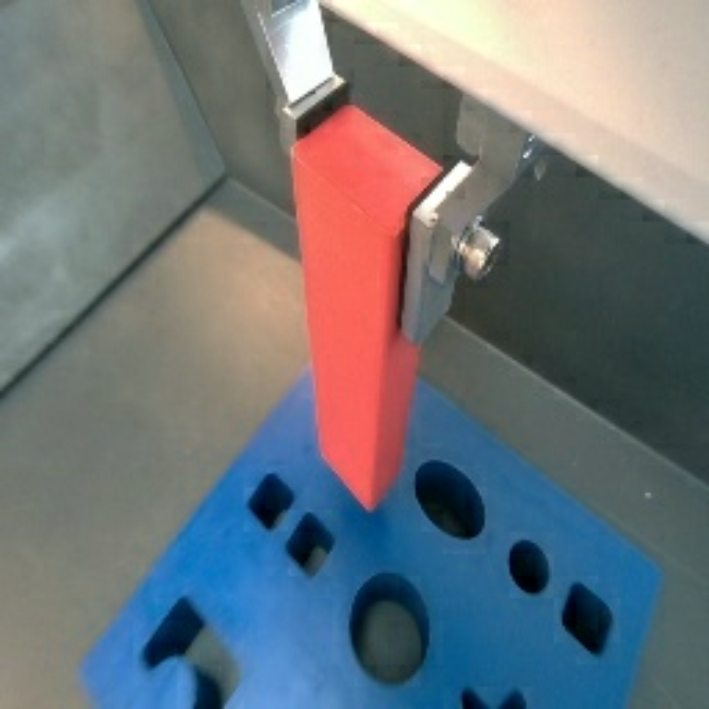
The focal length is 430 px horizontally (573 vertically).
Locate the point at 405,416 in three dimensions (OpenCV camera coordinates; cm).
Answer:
(2.6, 2.1, 19.3)

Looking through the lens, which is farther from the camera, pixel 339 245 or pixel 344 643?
pixel 344 643

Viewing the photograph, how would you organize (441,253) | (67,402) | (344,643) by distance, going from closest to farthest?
(441,253) < (344,643) < (67,402)

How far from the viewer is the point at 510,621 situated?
8.97 inches

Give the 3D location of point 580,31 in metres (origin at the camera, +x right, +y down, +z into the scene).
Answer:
(0.036, -0.037, 0.066)

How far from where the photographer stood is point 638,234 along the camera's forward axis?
271 mm

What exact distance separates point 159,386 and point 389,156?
0.305m

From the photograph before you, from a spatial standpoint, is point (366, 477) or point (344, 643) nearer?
point (366, 477)

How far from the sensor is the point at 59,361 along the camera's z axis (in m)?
0.386

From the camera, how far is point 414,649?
26.5cm

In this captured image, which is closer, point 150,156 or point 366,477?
point 366,477

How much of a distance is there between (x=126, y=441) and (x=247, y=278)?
0.507 feet

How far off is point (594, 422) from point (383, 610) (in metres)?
0.196

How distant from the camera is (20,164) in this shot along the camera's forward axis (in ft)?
1.279

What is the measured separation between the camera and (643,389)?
0.307m

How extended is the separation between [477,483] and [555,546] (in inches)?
1.93

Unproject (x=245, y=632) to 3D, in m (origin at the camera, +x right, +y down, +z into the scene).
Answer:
(-0.055, 0.113, 0.232)

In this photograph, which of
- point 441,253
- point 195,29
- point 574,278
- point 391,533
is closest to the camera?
point 441,253

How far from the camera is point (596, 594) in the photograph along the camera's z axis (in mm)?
232

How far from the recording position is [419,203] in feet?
0.388

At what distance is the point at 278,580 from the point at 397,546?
69 mm

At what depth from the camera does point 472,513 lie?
0.915 feet
